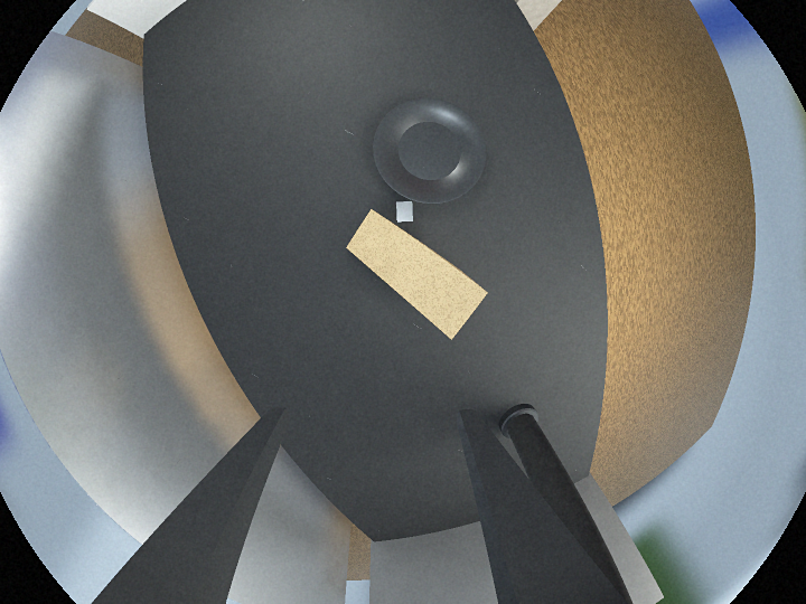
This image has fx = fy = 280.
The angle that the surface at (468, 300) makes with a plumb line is 53 degrees.
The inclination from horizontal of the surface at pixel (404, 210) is 0 degrees.
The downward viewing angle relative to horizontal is 72 degrees.
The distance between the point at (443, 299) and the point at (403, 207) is 15 cm.
